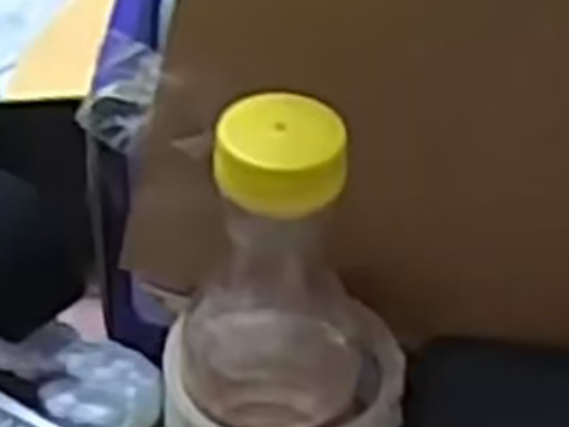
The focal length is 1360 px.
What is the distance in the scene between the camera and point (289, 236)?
444mm

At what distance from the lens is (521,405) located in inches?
21.52

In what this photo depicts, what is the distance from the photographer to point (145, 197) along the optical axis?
20.91 inches

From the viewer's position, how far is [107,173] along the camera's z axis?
527 millimetres

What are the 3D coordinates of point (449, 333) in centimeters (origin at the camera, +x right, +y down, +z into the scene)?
(6.7, 4.9, 57.1)

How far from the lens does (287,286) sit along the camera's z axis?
44.8 centimetres

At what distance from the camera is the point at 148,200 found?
532 mm

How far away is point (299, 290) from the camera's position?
449mm

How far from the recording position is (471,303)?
1.874 ft

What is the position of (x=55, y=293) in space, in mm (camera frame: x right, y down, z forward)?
(-92, 32, 542)

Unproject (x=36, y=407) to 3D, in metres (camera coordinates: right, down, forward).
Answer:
(-0.101, 0.080, 0.554)

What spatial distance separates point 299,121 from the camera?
42.1 cm
